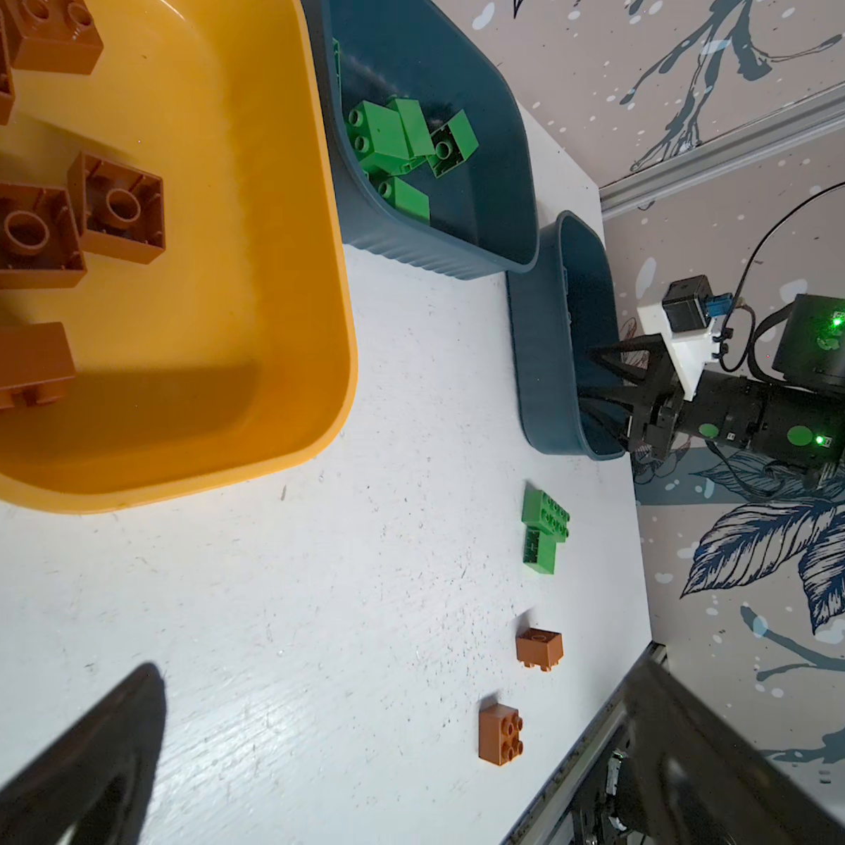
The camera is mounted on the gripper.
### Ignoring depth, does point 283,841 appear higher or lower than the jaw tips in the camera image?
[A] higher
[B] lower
B

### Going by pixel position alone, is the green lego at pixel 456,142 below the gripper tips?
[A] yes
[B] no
B

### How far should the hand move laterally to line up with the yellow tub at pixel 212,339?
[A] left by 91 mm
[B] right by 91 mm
A

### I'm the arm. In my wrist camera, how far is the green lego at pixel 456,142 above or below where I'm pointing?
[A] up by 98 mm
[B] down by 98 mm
A

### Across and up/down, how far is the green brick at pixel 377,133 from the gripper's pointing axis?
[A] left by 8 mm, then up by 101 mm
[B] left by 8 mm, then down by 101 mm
A

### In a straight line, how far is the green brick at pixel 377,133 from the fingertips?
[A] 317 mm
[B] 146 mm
A

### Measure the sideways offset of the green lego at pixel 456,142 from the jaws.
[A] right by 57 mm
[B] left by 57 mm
A

